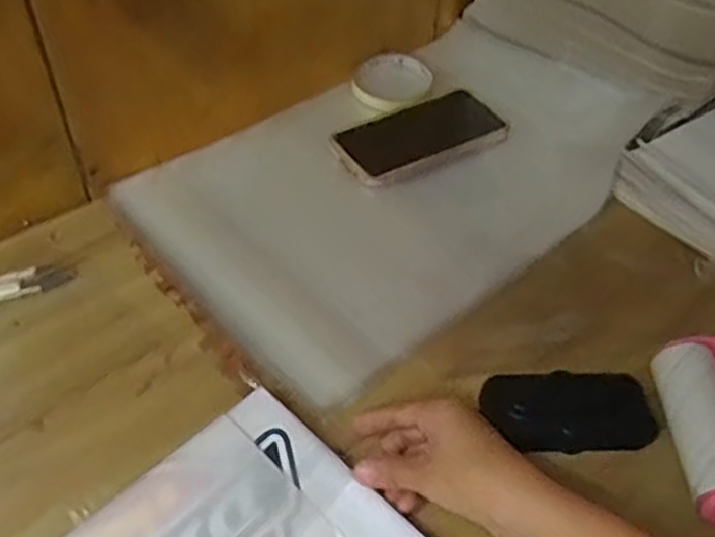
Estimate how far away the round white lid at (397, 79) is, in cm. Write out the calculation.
Edge pixels: (351, 81), (433, 81)
Real size across the line of sight ≈ 8.1 cm
Apparent size = 433 - 351 = 82 px
Focal length ≈ 750 px
Depth = focal length · real size / apparent size = 750 · 8.1 / 82 = 74.1 cm
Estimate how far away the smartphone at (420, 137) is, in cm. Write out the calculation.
Edge pixels: (345, 166), (495, 112)
Real size across the line of sight ≈ 14.6 cm
Apparent size = √((495 - 345)² + (166 - 112)²) = 159 px
Depth = focal length · real size / apparent size = 750 · 14.6 / 159 = 68.9 cm
